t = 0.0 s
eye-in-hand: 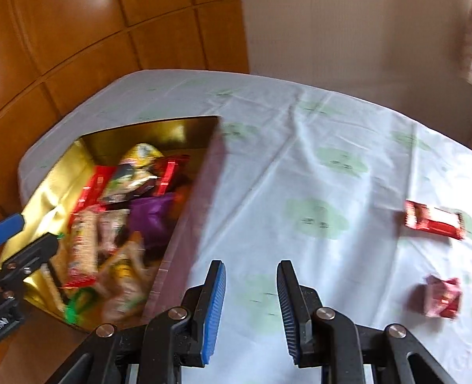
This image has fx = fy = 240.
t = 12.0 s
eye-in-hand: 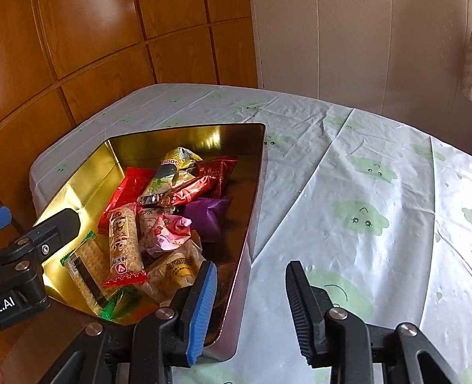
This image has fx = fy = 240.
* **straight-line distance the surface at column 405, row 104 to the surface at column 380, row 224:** 1.23 m.
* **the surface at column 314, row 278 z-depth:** 0.20 m.
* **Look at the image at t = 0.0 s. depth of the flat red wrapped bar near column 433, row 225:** 0.19 m.
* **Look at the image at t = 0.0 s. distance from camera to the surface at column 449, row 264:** 0.17 m.
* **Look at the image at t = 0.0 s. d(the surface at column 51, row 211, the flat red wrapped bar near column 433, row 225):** 0.52 m.
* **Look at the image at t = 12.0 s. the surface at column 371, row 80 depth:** 1.09 m.
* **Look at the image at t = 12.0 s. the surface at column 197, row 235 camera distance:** 0.22 m.
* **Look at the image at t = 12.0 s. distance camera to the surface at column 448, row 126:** 0.91 m.
